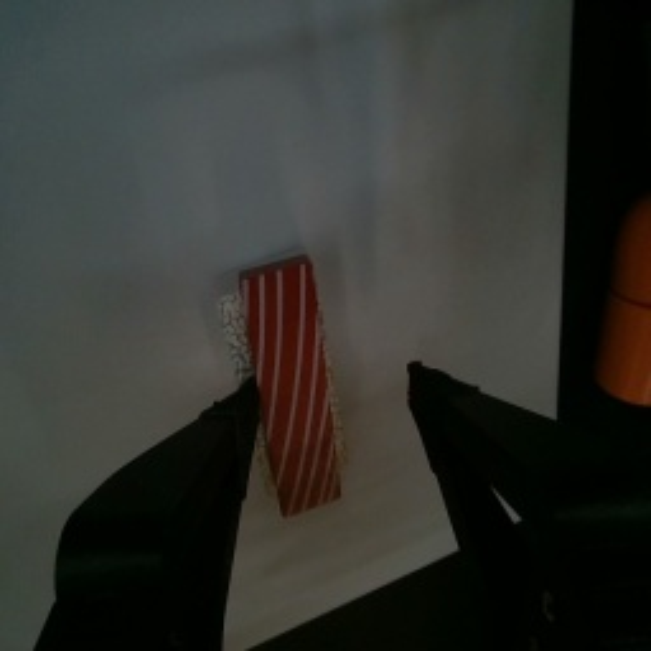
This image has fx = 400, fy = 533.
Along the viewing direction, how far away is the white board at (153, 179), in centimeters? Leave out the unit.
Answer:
13.2
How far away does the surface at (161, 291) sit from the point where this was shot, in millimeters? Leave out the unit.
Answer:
144
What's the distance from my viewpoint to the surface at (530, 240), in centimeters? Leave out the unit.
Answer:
15.9
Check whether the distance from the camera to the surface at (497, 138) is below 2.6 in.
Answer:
Nope
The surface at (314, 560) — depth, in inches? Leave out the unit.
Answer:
7.6
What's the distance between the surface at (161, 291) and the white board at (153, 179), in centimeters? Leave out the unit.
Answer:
3.0
